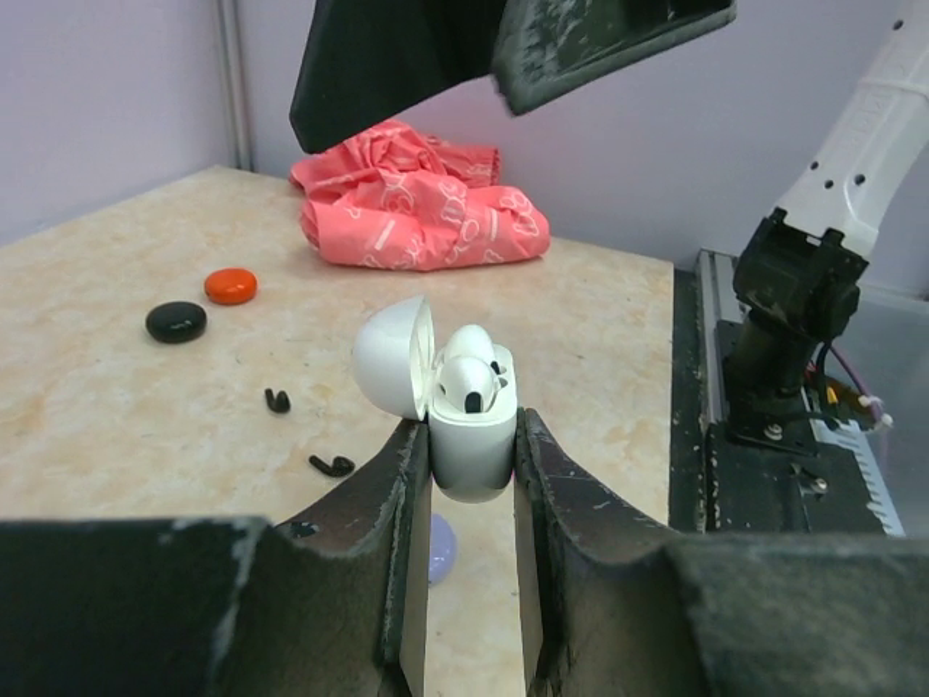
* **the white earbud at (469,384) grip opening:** 13 mm
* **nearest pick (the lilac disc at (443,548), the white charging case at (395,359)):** the white charging case
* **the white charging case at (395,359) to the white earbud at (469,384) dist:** 17 mm
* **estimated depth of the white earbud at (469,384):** 125 mm
